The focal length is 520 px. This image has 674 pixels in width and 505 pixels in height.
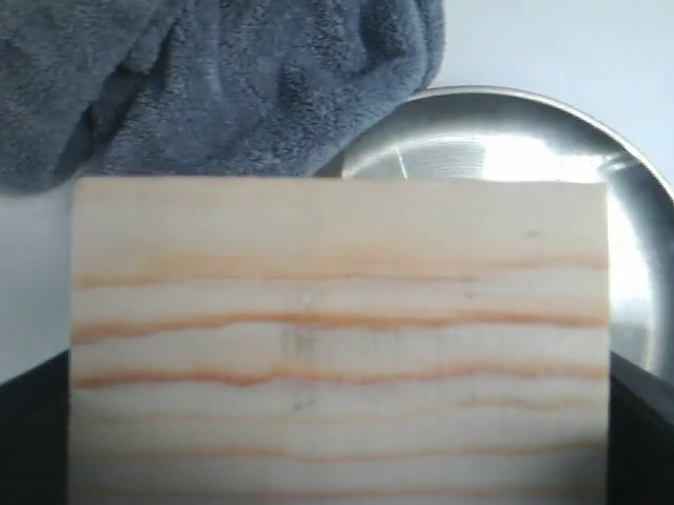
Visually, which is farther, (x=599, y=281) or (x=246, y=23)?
(x=246, y=23)

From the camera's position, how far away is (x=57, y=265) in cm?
25.4

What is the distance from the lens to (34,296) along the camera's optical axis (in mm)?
255

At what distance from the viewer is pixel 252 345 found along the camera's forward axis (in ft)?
0.225

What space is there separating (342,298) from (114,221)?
0.032 meters

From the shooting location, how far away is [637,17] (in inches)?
10.84

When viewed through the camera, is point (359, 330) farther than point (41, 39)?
No

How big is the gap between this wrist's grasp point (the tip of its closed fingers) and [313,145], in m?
0.149

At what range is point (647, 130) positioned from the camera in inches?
10.98

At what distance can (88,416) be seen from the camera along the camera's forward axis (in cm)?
6.8

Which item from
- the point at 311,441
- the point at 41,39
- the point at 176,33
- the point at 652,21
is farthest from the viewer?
the point at 652,21

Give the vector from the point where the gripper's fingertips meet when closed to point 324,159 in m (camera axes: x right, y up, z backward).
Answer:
(-0.007, 0.069, -0.134)

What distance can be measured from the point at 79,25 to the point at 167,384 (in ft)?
0.563

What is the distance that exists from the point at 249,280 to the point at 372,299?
0.055ft

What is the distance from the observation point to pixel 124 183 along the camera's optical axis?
7.0cm

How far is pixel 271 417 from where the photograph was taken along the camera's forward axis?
68 mm

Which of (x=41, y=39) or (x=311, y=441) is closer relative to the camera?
(x=311, y=441)

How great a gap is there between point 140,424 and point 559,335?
57 mm

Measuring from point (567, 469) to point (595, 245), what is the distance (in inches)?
1.19

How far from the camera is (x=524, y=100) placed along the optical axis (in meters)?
0.261

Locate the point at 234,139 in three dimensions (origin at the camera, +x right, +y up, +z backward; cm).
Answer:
(-4.9, 4.4, -24.7)

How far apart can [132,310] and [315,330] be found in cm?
2.4

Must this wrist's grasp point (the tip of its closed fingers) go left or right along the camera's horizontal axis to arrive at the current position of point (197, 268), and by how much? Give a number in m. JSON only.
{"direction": "left", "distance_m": 0.020}

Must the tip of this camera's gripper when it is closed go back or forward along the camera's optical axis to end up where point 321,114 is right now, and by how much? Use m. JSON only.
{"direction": "forward", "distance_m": 0.125}

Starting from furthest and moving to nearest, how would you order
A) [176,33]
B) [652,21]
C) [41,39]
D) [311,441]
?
1. [652,21]
2. [176,33]
3. [41,39]
4. [311,441]

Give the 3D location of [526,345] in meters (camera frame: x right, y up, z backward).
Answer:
(0.025, -0.015, -0.070)

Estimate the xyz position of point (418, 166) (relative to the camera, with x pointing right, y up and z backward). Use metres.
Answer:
(0.042, 0.034, -0.268)
